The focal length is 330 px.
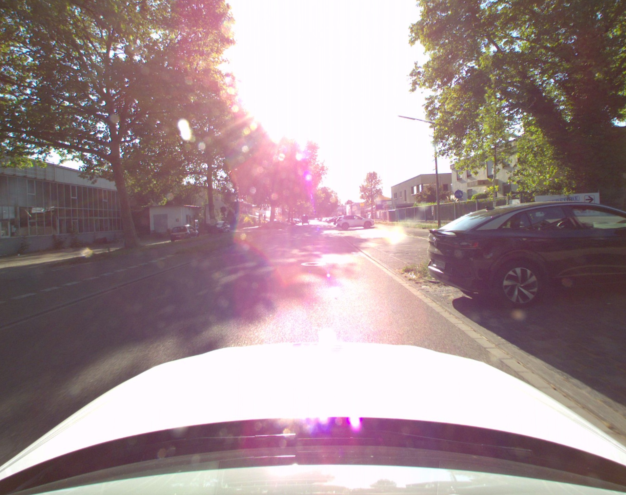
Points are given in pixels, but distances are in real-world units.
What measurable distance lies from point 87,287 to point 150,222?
35153mm

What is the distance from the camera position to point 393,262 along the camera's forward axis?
1111cm

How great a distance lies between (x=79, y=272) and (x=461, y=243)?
1162 centimetres

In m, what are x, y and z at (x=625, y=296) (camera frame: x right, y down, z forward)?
(5.00, 0.76, 5.34)

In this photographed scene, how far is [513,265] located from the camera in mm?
5155

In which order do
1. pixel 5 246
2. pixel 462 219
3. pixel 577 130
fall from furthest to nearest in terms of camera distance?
pixel 5 246, pixel 577 130, pixel 462 219

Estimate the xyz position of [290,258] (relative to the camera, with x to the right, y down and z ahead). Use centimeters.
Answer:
(-89, 39, 1316)

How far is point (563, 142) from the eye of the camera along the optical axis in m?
20.0

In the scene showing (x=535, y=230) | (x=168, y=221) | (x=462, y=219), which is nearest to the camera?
(x=535, y=230)

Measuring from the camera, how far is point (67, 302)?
23.8 ft

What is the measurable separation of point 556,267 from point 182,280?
8732 mm

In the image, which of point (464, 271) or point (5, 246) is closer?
point (464, 271)

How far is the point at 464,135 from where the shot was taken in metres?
8.46

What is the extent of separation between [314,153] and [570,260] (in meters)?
51.9

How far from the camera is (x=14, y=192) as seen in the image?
2708 centimetres

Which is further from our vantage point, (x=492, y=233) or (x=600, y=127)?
(x=600, y=127)

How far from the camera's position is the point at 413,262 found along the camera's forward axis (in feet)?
35.5

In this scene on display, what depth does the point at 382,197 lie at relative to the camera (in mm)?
79028

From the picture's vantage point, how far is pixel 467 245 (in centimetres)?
530

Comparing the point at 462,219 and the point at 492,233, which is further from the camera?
the point at 462,219

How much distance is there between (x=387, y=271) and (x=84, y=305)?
740 cm

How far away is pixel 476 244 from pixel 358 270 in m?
4.73

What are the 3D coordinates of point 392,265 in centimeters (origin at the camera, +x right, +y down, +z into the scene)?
(251, 54, 1047)
